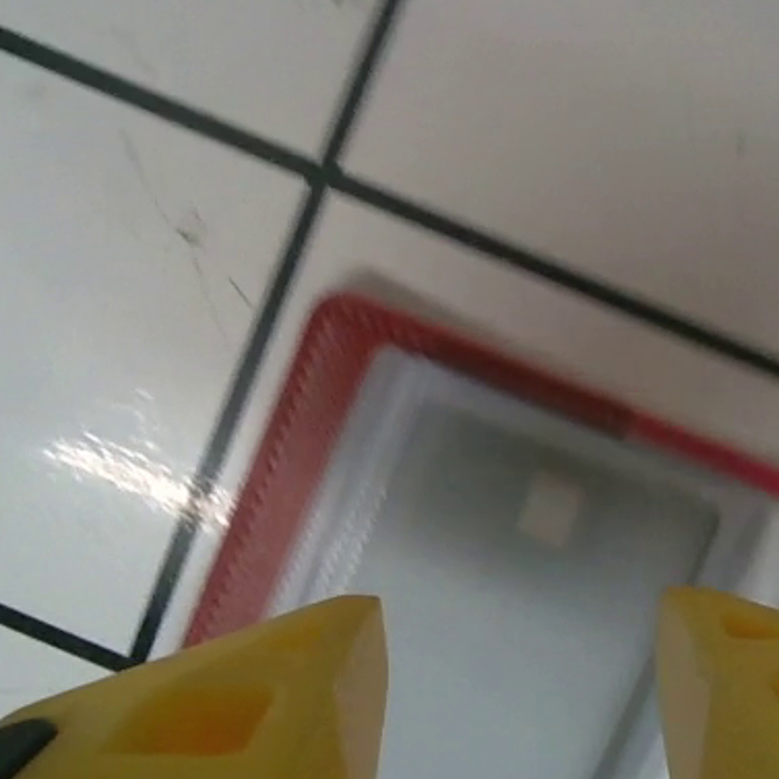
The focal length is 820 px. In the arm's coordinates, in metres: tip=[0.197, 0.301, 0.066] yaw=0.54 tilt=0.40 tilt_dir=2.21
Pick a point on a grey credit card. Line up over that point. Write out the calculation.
Grey credit card: pixel (523, 596)
Spot straight below the gripper: (528, 512)
Error right in the picture ≈ -0.001 m
Error up in the picture ≈ -0.015 m
Picture right, in the arm's axes = (cos(yaw), sin(yaw)) = (cos(0.54), sin(0.54)) = (0.858, 0.514)
Picture up, in the arm's axes = (-sin(yaw), cos(yaw)) = (-0.514, 0.858)
Move = error right * picture right + error up * picture up = -0.001 * (0.858, 0.514) + (-0.015) * (-0.514, 0.858) = (0.007, -0.013) m
Goal = tip + move = (0.197, 0.301) + (0.007, -0.013) = (0.204, 0.288) m
Length of the move = sqrt(0.007^2 + (-0.013)^2) = 0.015 m
Already lined up (within 0.02 m)? 0.015 < 0.02, so yes
